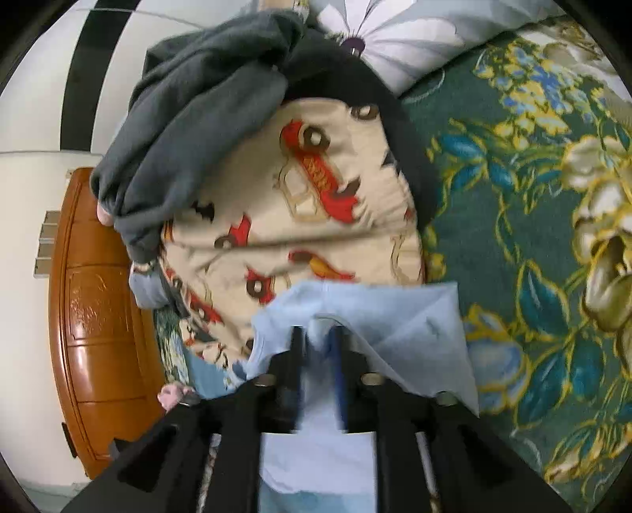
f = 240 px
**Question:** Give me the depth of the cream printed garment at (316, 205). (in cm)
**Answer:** Somewhere near 16.6 cm.

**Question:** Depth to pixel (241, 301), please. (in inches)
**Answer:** Depth: 9.3 in.

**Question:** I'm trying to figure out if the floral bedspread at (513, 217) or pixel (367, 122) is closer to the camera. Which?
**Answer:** I'd say the floral bedspread at (513, 217).

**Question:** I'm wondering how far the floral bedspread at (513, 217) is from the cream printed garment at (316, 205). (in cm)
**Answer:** Estimated: 14.7 cm.

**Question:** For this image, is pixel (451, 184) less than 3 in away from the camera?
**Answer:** No

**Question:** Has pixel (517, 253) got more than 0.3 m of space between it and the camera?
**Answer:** No

